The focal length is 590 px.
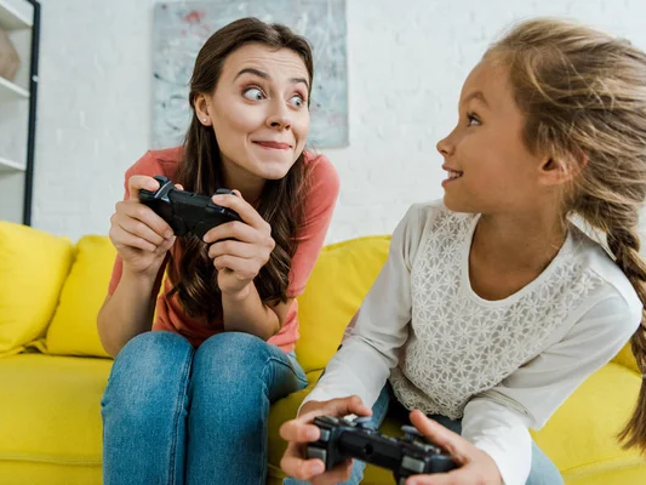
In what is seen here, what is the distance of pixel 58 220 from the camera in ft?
7.85

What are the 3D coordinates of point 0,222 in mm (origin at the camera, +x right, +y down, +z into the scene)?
(-807, -50, 1485)

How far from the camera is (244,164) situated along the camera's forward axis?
0.95 meters

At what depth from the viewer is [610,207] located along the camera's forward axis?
2.34 ft

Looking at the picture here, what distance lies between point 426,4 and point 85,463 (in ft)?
6.29

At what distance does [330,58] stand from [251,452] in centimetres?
176

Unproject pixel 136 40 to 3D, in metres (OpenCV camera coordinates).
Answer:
(-0.74, -0.80, 2.35)

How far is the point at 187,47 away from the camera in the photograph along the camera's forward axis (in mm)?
2304

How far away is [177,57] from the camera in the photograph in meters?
2.31

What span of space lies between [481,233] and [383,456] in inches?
14.9

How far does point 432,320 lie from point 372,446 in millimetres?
279

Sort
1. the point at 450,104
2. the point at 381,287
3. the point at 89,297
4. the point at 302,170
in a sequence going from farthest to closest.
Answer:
the point at 450,104 → the point at 89,297 → the point at 302,170 → the point at 381,287

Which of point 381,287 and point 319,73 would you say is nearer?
point 381,287

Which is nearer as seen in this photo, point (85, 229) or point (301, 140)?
point (301, 140)

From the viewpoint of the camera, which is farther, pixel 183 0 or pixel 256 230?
pixel 183 0

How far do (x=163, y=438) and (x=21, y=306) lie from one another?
905mm

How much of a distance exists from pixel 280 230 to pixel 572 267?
469 millimetres

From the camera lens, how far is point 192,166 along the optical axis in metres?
1.00

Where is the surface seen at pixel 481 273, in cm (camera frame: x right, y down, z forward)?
(21, 4, 79)

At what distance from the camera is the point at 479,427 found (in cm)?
70

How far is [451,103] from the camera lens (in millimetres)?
2181

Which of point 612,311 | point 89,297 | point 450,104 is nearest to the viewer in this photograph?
point 612,311

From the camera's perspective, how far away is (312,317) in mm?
1386
